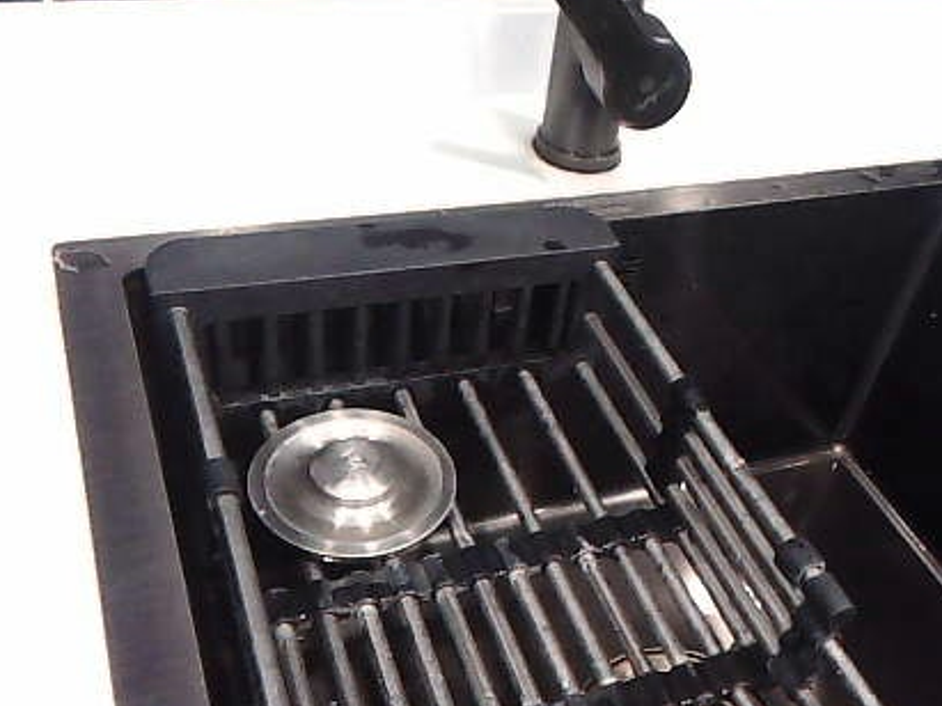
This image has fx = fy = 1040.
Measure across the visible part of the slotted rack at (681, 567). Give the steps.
Actual span ≈ 19.5 cm
Edge pixels: (248, 647), (787, 523)
Apparent span = sqrt((787 - 248)^2 + (647 - 523)^2) = 553 px
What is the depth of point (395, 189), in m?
0.52
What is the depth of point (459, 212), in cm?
49.8
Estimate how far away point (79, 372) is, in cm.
38.4
